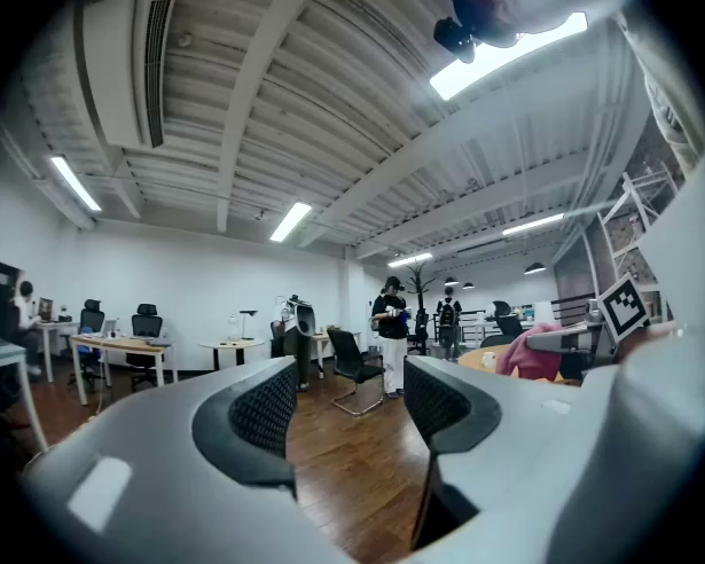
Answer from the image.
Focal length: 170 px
<question>what is distance of point (460, 271) to the camera</question>
<answer>13.8 feet</answer>
<question>For this image, is point (361, 213) less than 5 feet away from the camera? Yes or no?</question>
<answer>No</answer>
<question>In this picture, how far from the camera is point (375, 142)?</question>
<answer>4.9 feet</answer>
